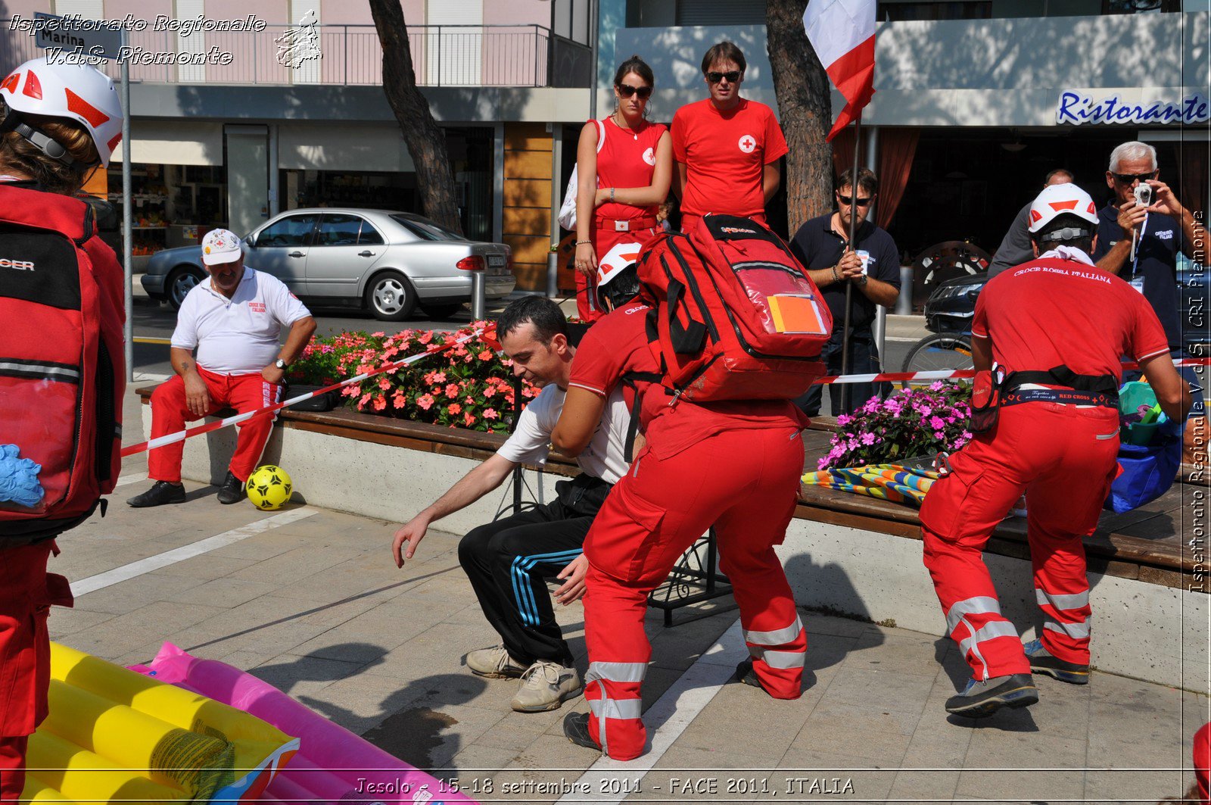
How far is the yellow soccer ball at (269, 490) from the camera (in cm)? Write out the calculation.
Opposite edges: (246, 488), (292, 488)
Real span ~ 28.5 cm
Span in pixels = 292 - 246 = 46 px
Focal length ~ 1160 px
Depth = focal length * real span / span in pixels = 1160 * 28.5 / 46 = 718.7 cm
